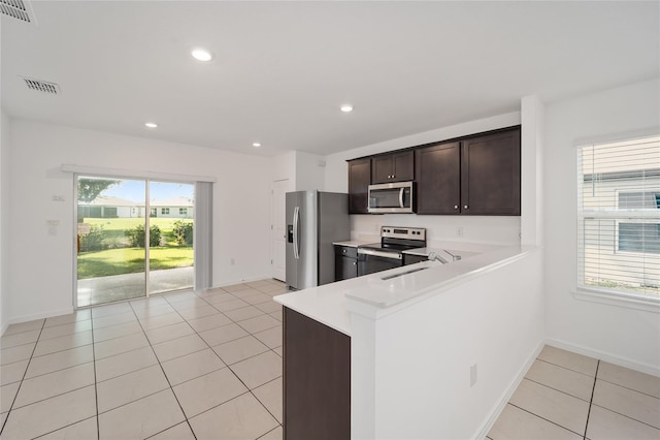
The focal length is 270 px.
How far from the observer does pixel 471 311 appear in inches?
62.9

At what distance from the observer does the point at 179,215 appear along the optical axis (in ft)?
15.9

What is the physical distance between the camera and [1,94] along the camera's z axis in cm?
275

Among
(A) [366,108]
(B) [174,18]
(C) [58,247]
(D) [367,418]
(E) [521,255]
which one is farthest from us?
(C) [58,247]

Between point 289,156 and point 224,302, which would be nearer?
point 224,302

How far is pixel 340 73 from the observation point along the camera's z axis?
2.33m

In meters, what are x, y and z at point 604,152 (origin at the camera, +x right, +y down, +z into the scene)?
(2.67, -0.66, 2.66)

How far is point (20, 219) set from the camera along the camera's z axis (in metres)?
3.47

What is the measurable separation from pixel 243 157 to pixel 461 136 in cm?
391

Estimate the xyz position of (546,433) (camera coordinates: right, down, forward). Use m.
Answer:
(1.40, 1.38, 1.77)

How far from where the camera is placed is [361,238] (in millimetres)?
5070

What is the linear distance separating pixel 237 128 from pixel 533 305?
13.3ft

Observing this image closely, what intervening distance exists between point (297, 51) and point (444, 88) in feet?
4.80

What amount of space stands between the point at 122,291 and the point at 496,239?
553 centimetres

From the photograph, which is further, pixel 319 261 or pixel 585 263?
pixel 319 261

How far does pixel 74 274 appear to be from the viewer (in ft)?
12.8

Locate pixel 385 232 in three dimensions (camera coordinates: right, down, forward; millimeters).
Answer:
(898, 210, 4457)

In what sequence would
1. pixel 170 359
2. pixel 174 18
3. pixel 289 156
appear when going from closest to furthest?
pixel 174 18, pixel 170 359, pixel 289 156

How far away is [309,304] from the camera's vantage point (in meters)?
1.49

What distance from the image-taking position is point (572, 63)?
2.18 metres

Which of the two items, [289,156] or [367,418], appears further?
[289,156]

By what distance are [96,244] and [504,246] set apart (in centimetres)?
567

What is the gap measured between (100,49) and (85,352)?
279cm
